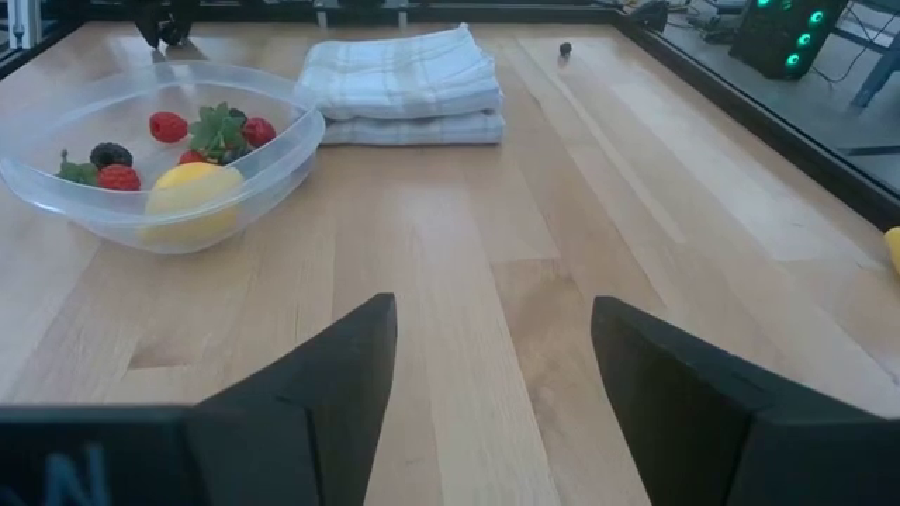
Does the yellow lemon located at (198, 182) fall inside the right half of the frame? no
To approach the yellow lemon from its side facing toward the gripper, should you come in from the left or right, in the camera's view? right
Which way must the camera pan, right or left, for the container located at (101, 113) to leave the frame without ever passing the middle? right
